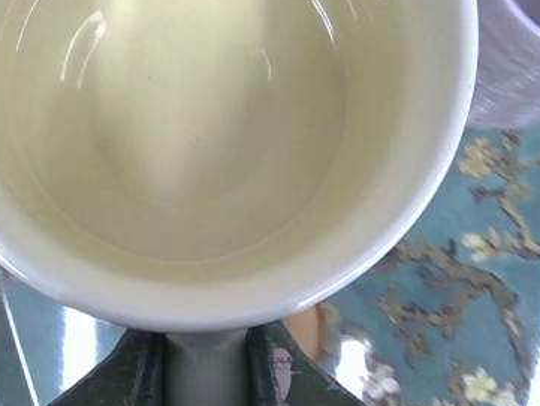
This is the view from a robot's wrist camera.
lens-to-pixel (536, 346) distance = 0.299 meters
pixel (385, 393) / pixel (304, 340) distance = 0.043 meters
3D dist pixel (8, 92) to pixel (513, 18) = 0.161 meters
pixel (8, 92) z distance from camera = 0.117 meters
